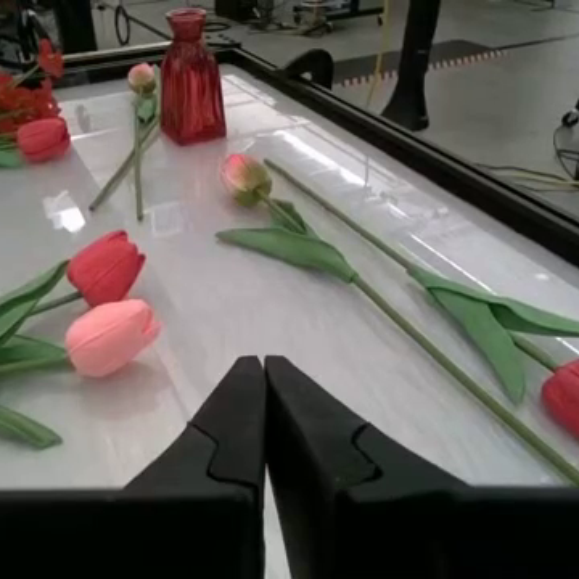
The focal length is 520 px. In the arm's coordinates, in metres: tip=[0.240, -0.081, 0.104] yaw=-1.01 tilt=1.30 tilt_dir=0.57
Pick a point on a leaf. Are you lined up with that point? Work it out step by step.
Leaf: pixel (307, 251)
Spot straight below the gripper: below the picture
Gap right in the picture ≈ 0.044 m
Gap up in the picture ≈ 0.202 m
Picture right, in the arm's axes = (cos(yaw), sin(yaw)) = (cos(-1.01), sin(-1.01)) = (0.532, -0.847)
Picture up, in the arm's axes = (-sin(yaw), cos(yaw)) = (0.847, 0.532)
Move = gap right · picture right + gap up · picture up = 0.044 · (0.532, -0.847) + 0.202 · (0.847, 0.532) = (0.195, 0.070) m
New position = tip + move = (0.240, -0.081) + (0.195, 0.070) = (0.435, -0.011) m
Length of the move = √(0.195² + 0.070²) = 0.207 m
Lined up (within 0.02 m)? 0.207 ≥ 0.02, so no
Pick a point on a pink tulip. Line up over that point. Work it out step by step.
Pink tulip: pixel (114, 330)
Spot straight below the gripper: below the picture
Gap right in the picture ≈ -0.062 m
Gap up in the picture ≈ 0.114 m
Picture right, in the arm's axes = (cos(yaw), sin(yaw)) = (cos(-1.01), sin(-1.01)) = (0.532, -0.847)
Picture up, in the arm's axes = (-sin(yaw), cos(yaw)) = (0.847, 0.532)
Move = gap right · picture right + gap up · picture up = -0.062 · (0.532, -0.847) + 0.114 · (0.847, 0.532) = (0.064, 0.113) m
New position = tip + move = (0.240, -0.081) + (0.064, 0.113) = (0.304, 0.032) m
Length of the move = √(0.064² + 0.113²) = 0.130 m
Lined up to begin with (within 0.02 m)? 0.130 ≥ 0.02, so no
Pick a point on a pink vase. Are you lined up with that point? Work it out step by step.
Pink vase: pixel (193, 98)
Spot straight below the gripper: below the picture
Gap right in the picture ≈ -0.034 m
Gap up in the picture ≈ 0.424 m
Picture right, in the arm's axes = (cos(yaw), sin(yaw)) = (cos(-1.01), sin(-1.01)) = (0.532, -0.847)
Picture up, in the arm's axes = (-sin(yaw), cos(yaw)) = (0.847, 0.532)
Move = gap right · picture right + gap up · picture up = -0.034 · (0.532, -0.847) + 0.424 · (0.847, 0.532) = (0.341, 0.254) m
New position = tip + move = (0.240, -0.081) + (0.341, 0.254) = (0.581, 0.173) m
Length of the move = √(0.341² + 0.254²) = 0.425 m
Lined up (within 0.02 m)? 0.425 ≥ 0.02, so no
